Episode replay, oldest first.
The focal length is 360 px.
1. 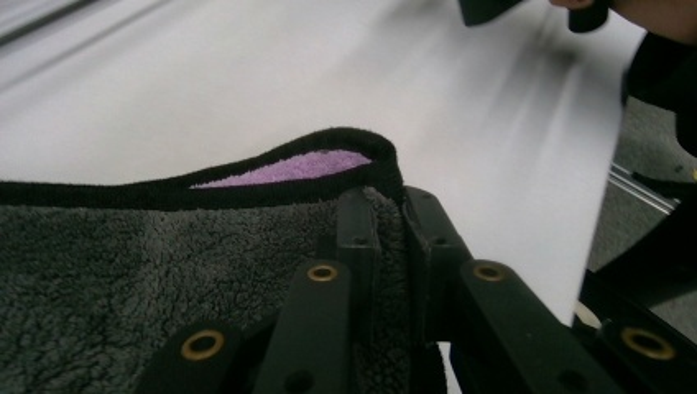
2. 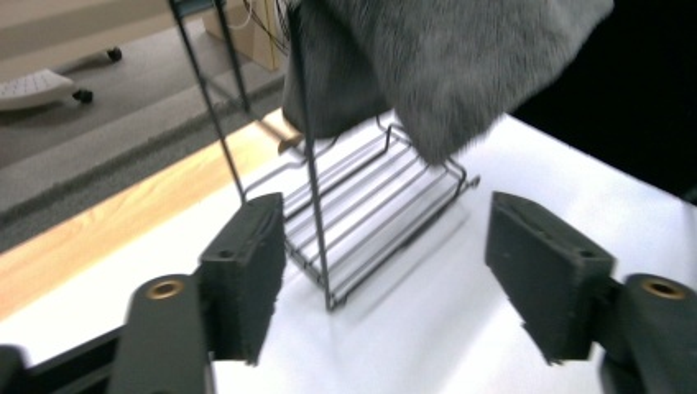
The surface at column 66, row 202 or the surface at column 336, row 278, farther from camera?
The surface at column 66, row 202 is further away.
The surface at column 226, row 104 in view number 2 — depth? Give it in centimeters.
Roughly 150.9 cm.
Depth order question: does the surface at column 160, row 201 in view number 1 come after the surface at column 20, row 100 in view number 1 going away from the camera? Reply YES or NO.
NO
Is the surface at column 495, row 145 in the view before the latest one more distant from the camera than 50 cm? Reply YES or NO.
NO
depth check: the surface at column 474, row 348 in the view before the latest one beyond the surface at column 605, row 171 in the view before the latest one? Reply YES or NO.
NO
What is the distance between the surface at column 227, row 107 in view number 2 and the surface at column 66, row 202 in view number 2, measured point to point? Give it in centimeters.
66.6 cm or so.
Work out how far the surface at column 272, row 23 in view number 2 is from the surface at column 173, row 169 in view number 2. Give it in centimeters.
I get 129.9 cm.
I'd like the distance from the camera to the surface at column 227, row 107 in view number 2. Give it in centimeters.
Roughly 149.8 cm.
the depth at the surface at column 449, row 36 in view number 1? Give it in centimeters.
Roughly 25.5 cm.
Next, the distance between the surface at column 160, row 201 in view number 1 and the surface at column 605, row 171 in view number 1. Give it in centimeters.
The distance is about 24.5 cm.
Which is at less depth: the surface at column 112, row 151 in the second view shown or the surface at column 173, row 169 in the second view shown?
The surface at column 173, row 169 in the second view shown, I think.
